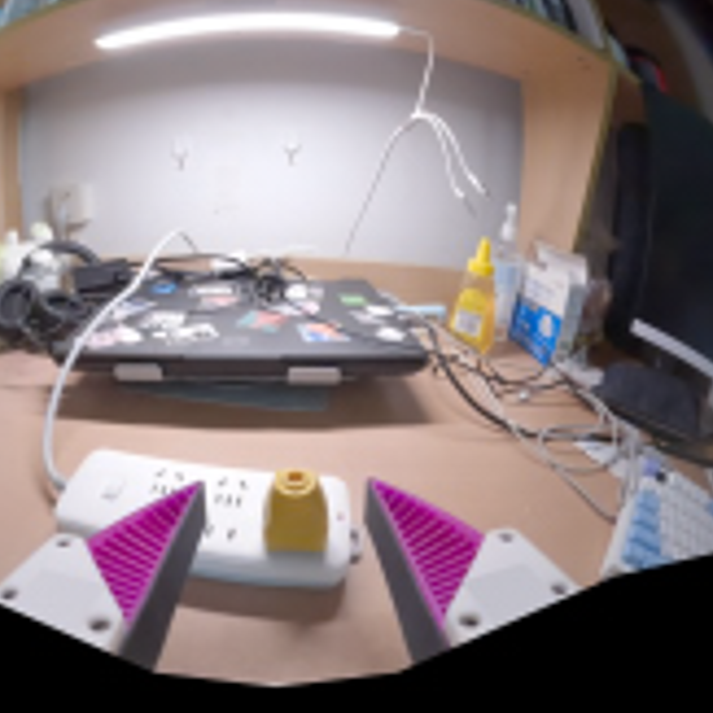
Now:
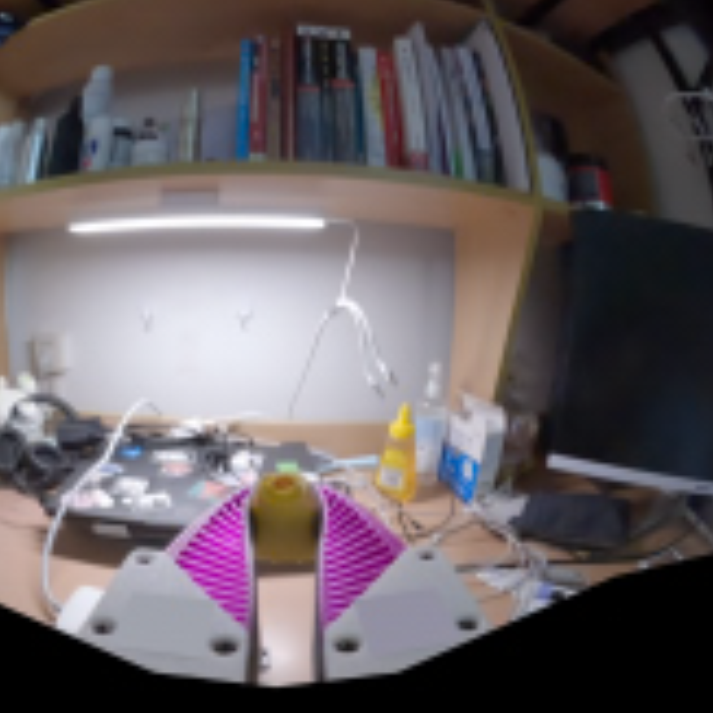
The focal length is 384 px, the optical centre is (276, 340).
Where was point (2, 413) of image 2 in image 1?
[11, 268]
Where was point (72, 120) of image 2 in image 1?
out of view
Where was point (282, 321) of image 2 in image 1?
[334, 156]
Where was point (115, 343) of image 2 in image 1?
[144, 185]
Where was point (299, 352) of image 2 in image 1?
[353, 190]
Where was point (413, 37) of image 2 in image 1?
out of view
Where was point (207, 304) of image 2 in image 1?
[249, 136]
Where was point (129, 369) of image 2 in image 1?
[159, 212]
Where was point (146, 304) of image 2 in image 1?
[179, 139]
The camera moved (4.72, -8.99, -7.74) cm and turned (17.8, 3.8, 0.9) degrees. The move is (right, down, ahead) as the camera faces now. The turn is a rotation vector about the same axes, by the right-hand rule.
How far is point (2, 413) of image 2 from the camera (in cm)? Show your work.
Match in image 1: (11, 268)
Lens distortion: too large to triangulate
Depth ≈ 54.2 cm
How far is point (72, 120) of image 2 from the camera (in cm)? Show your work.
Match in image 1: out of view, so can't triangulate
Depth ≈ 42.3 cm
